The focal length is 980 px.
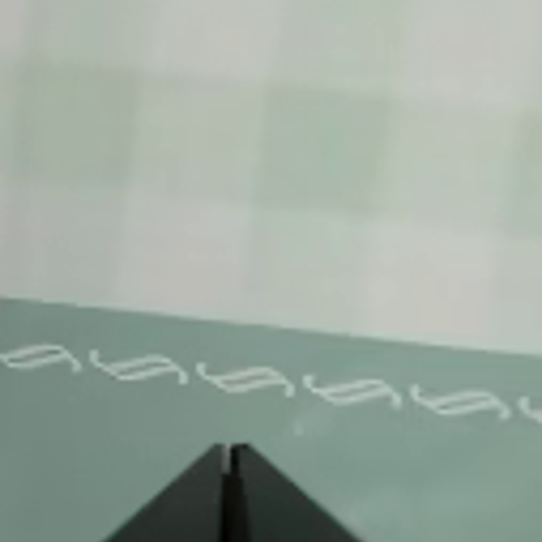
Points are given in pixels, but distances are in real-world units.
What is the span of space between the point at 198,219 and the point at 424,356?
92mm

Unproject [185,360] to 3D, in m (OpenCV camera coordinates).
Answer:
(-0.030, 0.032, 0.343)

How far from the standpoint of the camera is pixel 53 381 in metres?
0.342

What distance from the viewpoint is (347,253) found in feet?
1.115

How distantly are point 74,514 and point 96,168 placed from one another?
0.123 metres

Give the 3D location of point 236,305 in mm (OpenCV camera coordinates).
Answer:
(-12, 12, 341)

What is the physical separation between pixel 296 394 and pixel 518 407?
7.7cm

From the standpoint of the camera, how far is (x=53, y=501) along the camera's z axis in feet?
1.123

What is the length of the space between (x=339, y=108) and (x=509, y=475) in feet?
0.462

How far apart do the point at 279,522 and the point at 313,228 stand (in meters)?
0.194

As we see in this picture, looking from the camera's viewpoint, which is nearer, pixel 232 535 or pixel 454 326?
pixel 232 535

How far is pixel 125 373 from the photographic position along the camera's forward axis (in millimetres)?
343

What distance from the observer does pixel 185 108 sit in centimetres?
33.4

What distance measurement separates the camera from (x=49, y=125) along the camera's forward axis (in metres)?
0.334

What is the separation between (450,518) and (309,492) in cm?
5.0

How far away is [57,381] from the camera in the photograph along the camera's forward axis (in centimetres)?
34.2

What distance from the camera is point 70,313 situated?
0.339 m

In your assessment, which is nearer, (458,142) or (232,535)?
(232,535)

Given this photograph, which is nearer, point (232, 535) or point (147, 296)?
point (232, 535)

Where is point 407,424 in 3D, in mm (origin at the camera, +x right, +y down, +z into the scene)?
(48, 54, 347)

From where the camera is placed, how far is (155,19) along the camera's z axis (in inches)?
13.02
